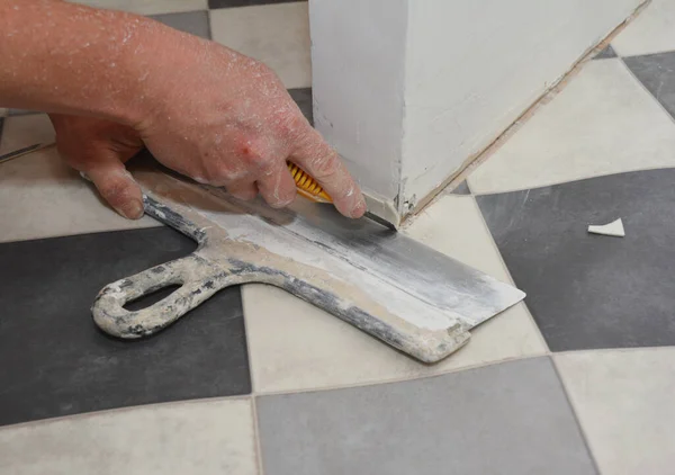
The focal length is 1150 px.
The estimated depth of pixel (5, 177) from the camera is 86.5 cm.
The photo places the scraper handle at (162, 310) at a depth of 72.2 cm.
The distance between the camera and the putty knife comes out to 75.8 cm.
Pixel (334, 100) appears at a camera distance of 77.8 cm.
